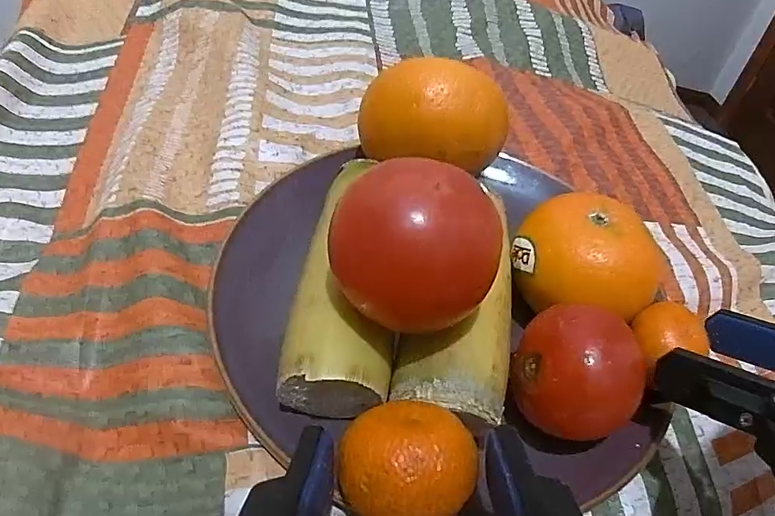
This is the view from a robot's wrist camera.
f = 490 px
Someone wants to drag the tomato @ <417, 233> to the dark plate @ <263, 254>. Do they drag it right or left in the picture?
Left.
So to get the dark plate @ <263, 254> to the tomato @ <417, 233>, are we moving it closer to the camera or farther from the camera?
Closer.
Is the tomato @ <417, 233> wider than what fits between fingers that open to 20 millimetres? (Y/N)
Y.
